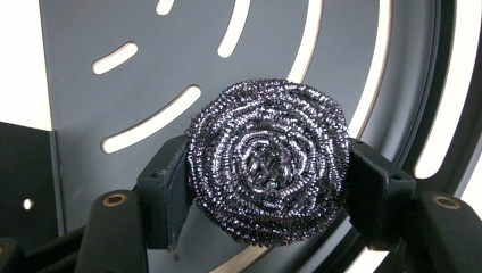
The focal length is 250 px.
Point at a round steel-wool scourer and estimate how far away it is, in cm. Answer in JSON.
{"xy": [268, 151], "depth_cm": 8.0}
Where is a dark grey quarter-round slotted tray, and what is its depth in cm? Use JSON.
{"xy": [101, 104], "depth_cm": 12.7}
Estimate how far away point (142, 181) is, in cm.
6.8
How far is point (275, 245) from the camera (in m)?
0.081
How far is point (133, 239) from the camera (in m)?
0.053
